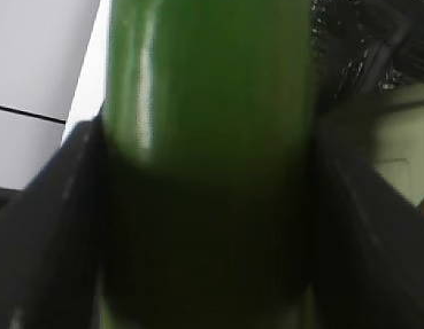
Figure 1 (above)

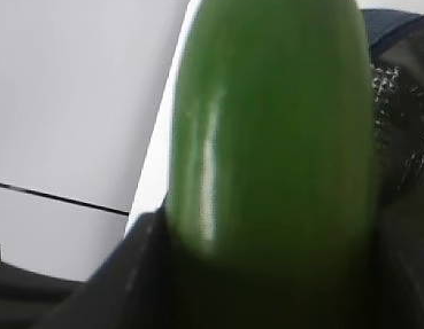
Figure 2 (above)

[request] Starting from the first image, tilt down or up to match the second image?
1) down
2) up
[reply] 2
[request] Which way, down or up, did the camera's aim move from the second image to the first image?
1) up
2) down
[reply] 2
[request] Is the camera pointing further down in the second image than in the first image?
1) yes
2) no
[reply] 2
